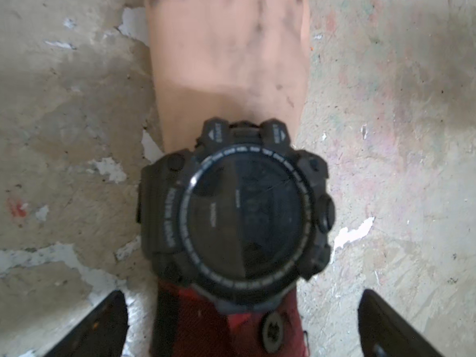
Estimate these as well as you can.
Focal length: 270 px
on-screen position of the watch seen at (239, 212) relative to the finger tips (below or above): above
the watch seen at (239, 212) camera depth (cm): 8.1
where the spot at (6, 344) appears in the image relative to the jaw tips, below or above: below
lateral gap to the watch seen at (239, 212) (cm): left by 0.2
